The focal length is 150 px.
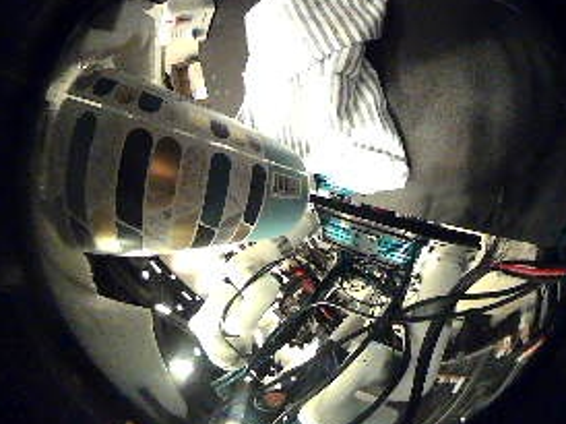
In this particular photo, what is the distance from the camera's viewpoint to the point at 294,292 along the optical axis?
234.4cm

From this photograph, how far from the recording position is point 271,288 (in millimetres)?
397

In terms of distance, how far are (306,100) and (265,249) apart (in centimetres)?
40.6

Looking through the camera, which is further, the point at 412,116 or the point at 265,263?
the point at 265,263

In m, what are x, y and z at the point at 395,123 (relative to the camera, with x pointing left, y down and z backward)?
(-0.139, -0.107, -0.139)

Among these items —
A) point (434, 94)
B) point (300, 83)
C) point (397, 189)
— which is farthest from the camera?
point (397, 189)

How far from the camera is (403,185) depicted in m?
0.16

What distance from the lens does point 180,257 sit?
4.90m

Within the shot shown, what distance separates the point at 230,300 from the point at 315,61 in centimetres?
47.6

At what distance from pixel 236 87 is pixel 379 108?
41.2 centimetres

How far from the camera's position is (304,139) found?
223 mm

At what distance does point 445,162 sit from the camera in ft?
0.38

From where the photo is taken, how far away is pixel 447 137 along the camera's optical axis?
9.8 centimetres

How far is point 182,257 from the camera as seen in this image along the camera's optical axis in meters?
4.94

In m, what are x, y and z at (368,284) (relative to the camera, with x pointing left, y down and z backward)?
(-0.427, 0.400, -0.712)

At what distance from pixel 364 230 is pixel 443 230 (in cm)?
20.8

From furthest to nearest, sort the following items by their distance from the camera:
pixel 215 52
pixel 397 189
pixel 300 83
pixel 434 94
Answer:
pixel 215 52 > pixel 397 189 > pixel 300 83 > pixel 434 94

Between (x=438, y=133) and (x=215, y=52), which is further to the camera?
(x=215, y=52)

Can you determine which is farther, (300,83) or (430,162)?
(300,83)

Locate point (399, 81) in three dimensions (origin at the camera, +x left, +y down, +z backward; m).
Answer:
(-0.131, -0.146, -0.103)

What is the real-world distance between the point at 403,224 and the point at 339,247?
0.877 feet

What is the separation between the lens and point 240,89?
0.34 metres

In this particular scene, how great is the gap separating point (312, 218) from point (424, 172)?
0.40 meters
